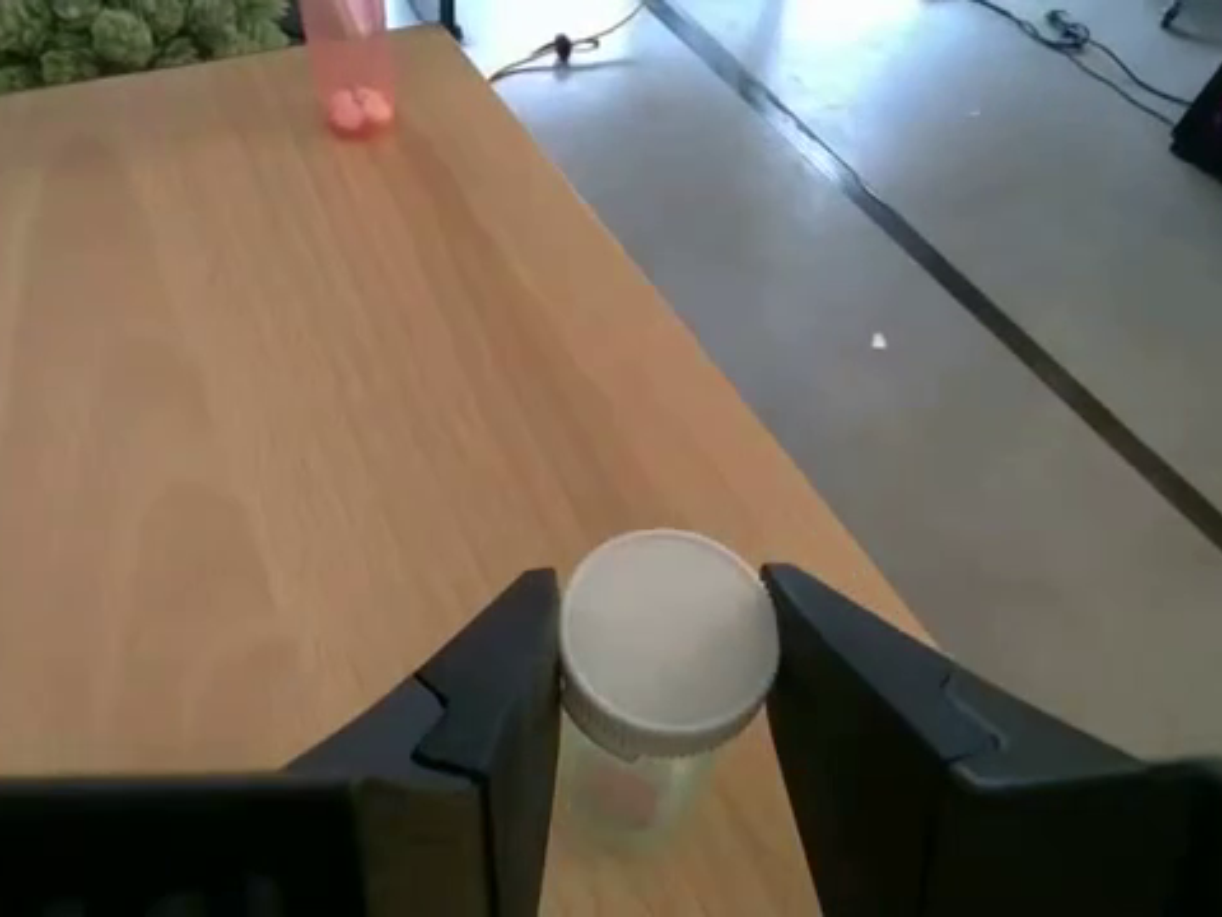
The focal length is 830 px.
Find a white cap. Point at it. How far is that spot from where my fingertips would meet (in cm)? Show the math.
Where the fingertips would meet: at (667, 600), depth ≈ 10.9 cm
White cap: at (665, 602), depth ≈ 9.3 cm
Ahead = object depth - fingertip depth = 9.3 - 10.9 = -1.6 cm
Right of the fingertips ≈ -0.2 cm
Down from the fingertips ≈ -0.2 cm
Distance = √(ahead² + right² + down²) = √((-1.6)² + (-0.2)² + (-0.2)²) = 1.6 cm
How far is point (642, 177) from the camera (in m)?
1.826
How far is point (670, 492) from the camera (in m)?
0.178
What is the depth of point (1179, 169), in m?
2.035
